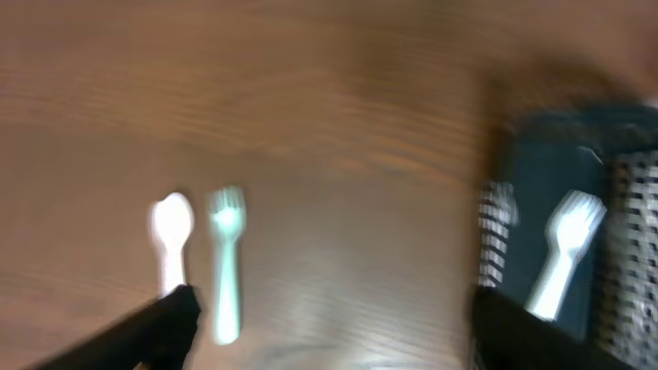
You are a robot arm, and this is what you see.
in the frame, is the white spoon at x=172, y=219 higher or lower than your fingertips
higher
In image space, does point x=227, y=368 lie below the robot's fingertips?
yes
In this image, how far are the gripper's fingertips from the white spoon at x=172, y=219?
30.4 centimetres
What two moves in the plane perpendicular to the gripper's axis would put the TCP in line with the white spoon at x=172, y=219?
16.8 centimetres left, 11.4 centimetres down
